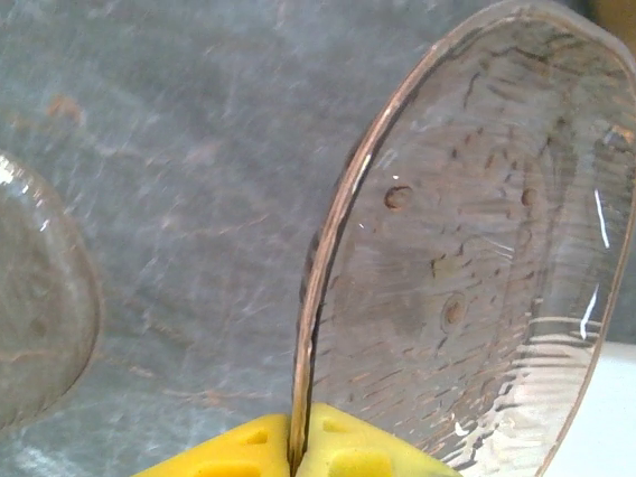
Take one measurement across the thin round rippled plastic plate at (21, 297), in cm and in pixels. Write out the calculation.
True span ≈ 13.4 cm
Edges: (21, 166), (21, 421)
Span in the image = 421 − 166 = 255 px
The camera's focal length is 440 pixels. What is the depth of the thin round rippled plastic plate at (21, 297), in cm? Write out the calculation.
Depth = focal length × true span / span in the image = 440 × 13.4 / 255 = 23.1 cm
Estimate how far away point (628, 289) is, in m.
0.36
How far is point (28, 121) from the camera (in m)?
0.23
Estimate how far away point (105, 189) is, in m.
0.24
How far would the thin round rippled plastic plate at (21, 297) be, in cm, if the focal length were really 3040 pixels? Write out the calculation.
Depth = focal length × true span / span in the image = 3040 × 13.4 / 255 = 159.7 cm
